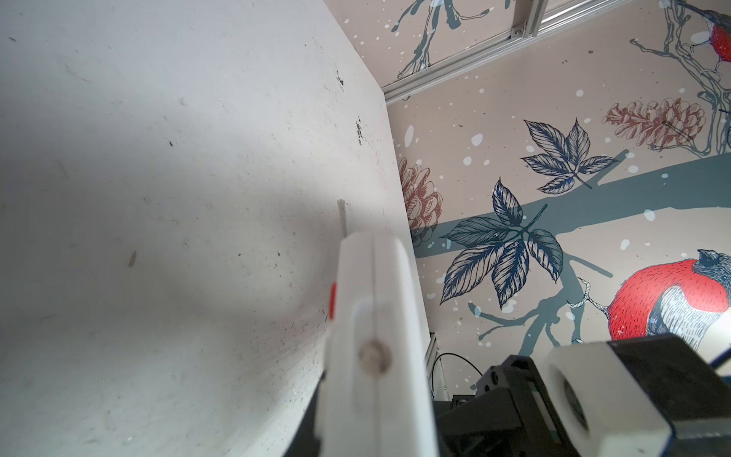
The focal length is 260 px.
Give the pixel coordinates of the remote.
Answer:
[375,336]

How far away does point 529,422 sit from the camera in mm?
143

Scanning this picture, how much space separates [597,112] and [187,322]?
88.6 cm

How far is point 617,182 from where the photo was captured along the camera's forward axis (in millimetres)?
609

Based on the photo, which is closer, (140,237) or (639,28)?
(140,237)

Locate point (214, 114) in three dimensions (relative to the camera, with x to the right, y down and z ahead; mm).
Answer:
(-119, -81, 204)

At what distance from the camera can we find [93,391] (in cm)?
11.4

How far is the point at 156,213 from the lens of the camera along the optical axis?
0.152 meters

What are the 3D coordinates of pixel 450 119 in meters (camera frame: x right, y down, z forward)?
(0.263, -0.291, 0.776)

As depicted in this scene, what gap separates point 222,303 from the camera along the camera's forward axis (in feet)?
0.586

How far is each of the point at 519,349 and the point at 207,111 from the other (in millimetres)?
832

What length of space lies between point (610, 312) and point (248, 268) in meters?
0.811

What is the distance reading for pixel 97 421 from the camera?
4.48 inches

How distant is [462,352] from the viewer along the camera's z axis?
74.9 cm

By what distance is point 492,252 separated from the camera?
0.721 m

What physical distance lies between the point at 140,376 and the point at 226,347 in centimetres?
4.9

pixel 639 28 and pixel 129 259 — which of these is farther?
pixel 639 28

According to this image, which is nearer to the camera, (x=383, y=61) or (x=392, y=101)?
(x=383, y=61)
